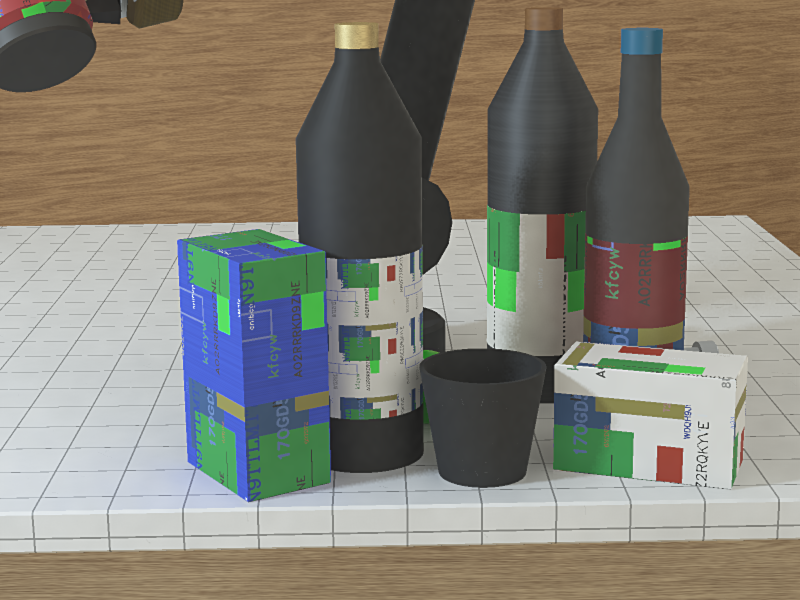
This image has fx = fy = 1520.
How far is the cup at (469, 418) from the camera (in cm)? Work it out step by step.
Actual span ~ 7.3 cm
Edge pixels: (429, 418), (536, 418)
Apparent span = 536 - 429 = 107 px
Distance = focal length * actual span / apparent span = 1520 * 7.3 / 107 = 103.7 cm
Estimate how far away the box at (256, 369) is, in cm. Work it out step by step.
Actual span ~ 18.8 cm
Edge pixels: (250, 230), (263, 498)
Apparent span = sqrt((263 - 250)**2 + (498 - 230)**2) = 268 px
Distance = focal length * actual span / apparent span = 1520 * 18.8 / 268 = 106.6 cm
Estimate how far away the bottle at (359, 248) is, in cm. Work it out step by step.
Actual span ~ 31.3 cm
Edge pixels: (357, 22), (361, 472)
Apparent span = sqrt((361 - 357)**2 + (472 - 22)**2) = 450 px
Distance = focal length * actual span / apparent span = 1520 * 31.3 / 450 = 105.7 cm
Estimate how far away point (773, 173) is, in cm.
462.9
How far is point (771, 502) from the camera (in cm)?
101.7
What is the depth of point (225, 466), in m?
1.043
